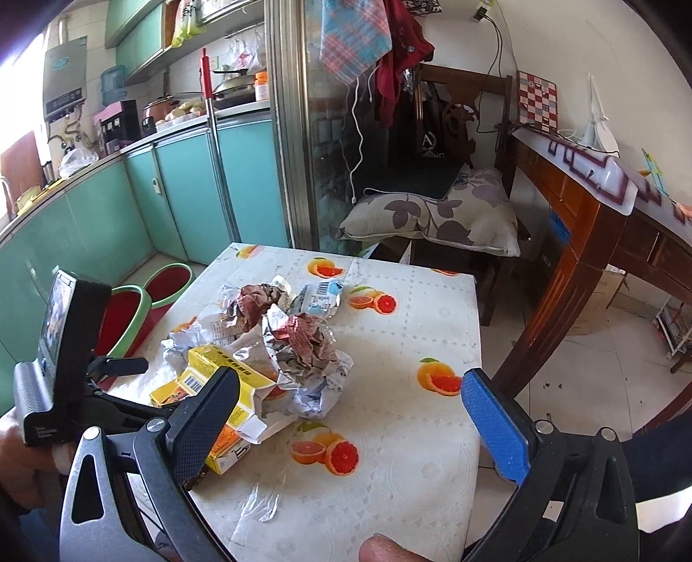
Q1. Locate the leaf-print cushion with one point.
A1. 437,215

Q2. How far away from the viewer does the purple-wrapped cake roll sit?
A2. purple-wrapped cake roll not visible

